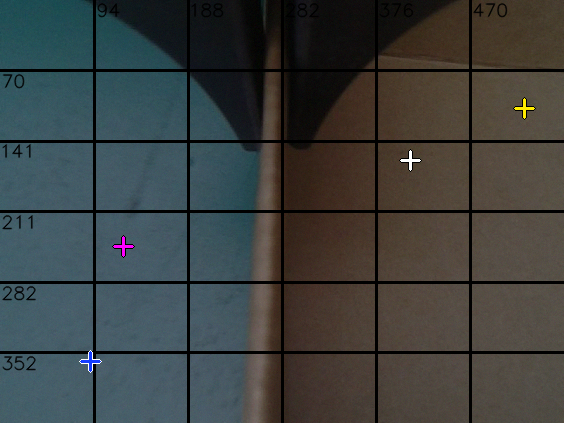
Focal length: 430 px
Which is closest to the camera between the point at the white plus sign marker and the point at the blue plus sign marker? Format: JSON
{"estimate": "point at the white plus sign marker"}
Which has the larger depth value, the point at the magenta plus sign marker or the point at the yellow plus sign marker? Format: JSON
{"estimate": "point at the magenta plus sign marker"}
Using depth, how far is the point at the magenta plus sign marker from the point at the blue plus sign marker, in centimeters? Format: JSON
{"estimate_cm": 5.8}
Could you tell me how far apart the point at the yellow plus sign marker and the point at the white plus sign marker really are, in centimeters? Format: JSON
{"estimate_cm": 5.6}
